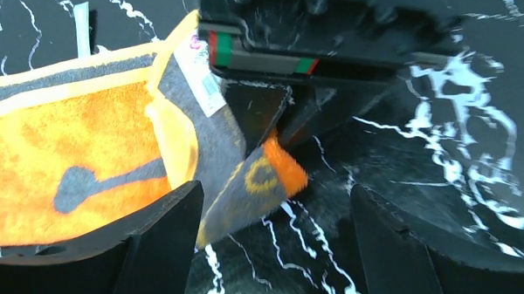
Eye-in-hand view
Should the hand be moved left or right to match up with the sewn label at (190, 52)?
left

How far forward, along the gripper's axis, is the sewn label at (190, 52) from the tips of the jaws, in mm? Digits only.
84

